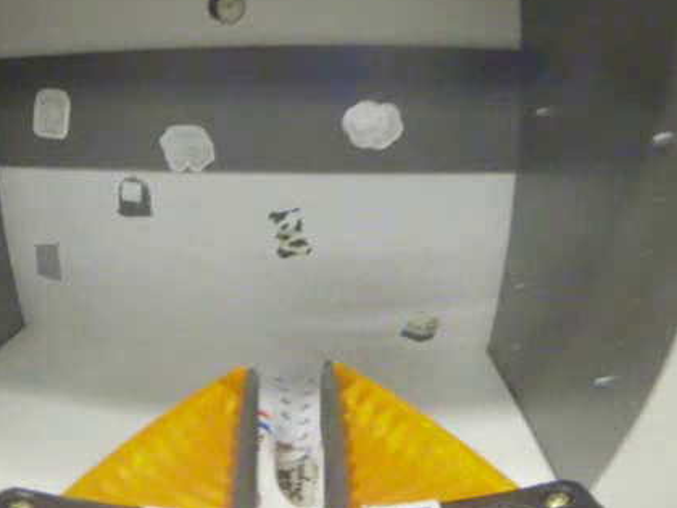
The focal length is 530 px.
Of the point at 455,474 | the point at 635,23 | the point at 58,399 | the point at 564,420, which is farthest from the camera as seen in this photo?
the point at 58,399

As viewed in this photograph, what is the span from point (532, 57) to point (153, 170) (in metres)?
0.33

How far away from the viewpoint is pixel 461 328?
49.0 centimetres

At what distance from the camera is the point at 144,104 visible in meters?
0.40

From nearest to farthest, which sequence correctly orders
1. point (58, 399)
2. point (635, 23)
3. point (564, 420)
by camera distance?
point (635, 23) < point (564, 420) < point (58, 399)

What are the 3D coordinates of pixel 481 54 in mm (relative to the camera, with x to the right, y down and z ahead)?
(123, -181, 387)

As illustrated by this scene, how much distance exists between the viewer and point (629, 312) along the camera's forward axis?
24.6 cm

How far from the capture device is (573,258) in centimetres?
32.1

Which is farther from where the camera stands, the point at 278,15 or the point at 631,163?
the point at 278,15

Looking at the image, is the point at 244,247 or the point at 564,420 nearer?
the point at 564,420

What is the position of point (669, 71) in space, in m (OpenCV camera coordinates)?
(0.157, -0.084, 0.190)

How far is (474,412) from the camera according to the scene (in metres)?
0.41

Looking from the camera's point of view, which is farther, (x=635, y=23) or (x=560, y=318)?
(x=560, y=318)

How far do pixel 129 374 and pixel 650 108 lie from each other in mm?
459

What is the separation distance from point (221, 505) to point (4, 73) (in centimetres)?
46.7

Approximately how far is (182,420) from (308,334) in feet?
1.22

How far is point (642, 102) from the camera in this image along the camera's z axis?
0.718 ft

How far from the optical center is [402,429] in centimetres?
11.9

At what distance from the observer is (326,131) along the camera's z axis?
41.2cm

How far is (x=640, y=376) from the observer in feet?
0.74

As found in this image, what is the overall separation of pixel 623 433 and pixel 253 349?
34.9cm

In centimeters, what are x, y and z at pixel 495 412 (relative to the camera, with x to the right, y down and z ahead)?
(13.4, 15.6, 40.9)

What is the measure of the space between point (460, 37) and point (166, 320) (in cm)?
39.6
